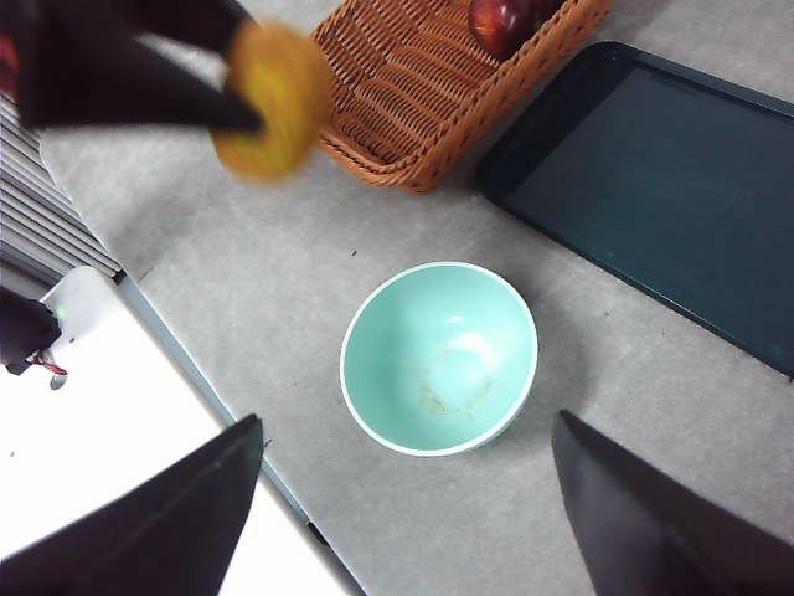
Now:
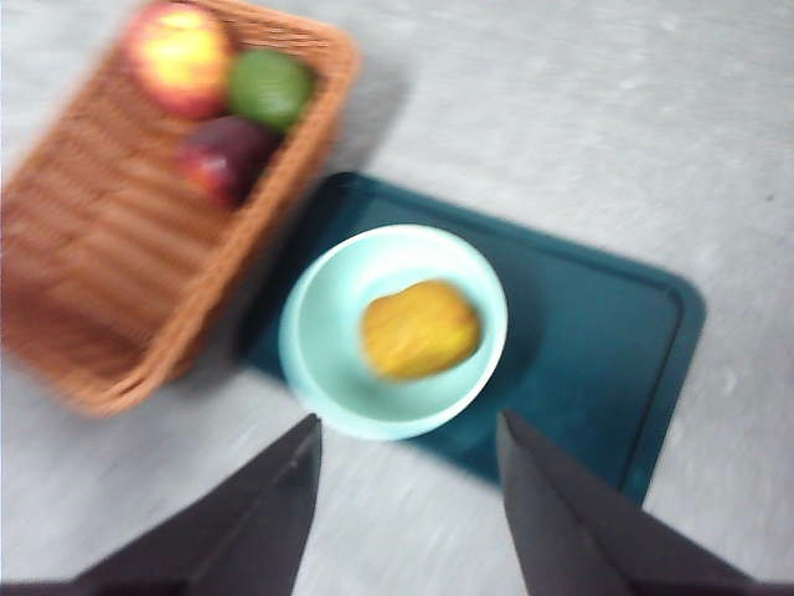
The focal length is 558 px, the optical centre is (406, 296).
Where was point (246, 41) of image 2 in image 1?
out of view
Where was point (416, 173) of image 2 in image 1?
[676, 50]
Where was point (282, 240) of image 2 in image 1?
[533, 96]
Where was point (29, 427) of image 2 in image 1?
[301, 213]
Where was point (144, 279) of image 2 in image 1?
[410, 115]
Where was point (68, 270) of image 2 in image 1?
[352, 102]
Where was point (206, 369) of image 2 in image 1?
[447, 189]
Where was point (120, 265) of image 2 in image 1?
[393, 102]
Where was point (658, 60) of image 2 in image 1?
out of view
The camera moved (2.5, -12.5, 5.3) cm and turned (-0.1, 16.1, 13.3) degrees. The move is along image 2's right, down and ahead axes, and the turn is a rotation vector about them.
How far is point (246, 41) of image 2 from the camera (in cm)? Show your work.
Same point in image 1: out of view, so can't triangulate
Depth by eye ≈ 41.1 cm
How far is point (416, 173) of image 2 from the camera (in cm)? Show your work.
Same point in image 1: (676, 50)
Lens distortion: small
Corrected for the turn = (676, 50) rotated by (0.1, -16.1, -13.3) degrees = (446, 33)
Shift in y = 33 − 173 = -140 px
Pixels from centre = 33 − 296 = -263 px
Depth = (focal length × move down − pixels from centre × move ahead) ÷ shift = (558 × (-12.5) − (-263) × 5.3) ÷ (-140) = (-6975 − (-1393.9)) ÷ (-140) = -5581.1 ÷ (-140) = 39.9 cm
